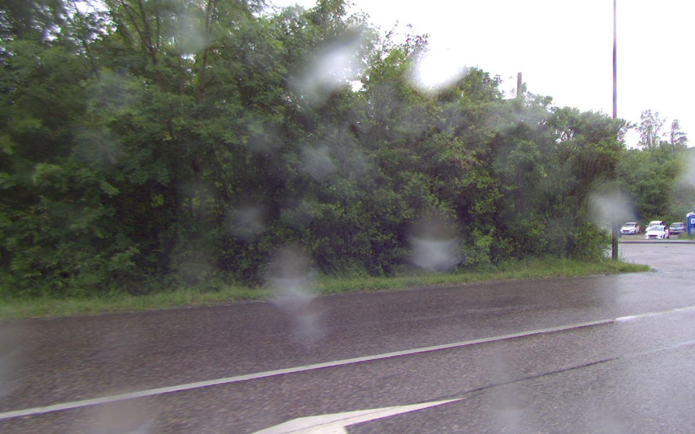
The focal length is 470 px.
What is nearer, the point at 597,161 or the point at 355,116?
the point at 355,116

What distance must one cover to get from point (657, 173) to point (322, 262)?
67.2 metres

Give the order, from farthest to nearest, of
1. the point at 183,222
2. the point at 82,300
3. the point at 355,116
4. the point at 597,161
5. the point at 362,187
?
the point at 597,161
the point at 362,187
the point at 355,116
the point at 183,222
the point at 82,300

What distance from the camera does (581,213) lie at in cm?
1520

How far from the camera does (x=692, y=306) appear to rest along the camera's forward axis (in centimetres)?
744

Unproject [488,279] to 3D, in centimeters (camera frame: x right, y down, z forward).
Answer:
(338, 144, 1104)

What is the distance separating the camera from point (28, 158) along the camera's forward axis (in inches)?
357

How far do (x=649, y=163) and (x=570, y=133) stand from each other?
6450 centimetres

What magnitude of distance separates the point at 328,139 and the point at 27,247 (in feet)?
20.6

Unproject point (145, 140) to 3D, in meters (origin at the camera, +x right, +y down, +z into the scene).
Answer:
(-3.78, -1.37, 9.22)

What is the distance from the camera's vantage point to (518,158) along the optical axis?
1306 centimetres

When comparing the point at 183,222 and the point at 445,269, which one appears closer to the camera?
the point at 183,222

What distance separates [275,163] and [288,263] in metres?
2.36

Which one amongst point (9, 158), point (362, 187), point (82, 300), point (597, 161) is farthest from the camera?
point (597, 161)

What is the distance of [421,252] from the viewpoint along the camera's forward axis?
13.9 m

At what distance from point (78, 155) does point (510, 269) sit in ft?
34.2

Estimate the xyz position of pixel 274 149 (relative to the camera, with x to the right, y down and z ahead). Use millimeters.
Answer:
(-1617, -1444, 10678)

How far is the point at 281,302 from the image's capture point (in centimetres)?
1095

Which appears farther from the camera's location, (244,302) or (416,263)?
(416,263)

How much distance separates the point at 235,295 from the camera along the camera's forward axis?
29.0ft

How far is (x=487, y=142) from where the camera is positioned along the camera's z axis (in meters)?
14.6

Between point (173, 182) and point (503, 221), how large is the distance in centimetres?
979

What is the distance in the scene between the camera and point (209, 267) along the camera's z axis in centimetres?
1043
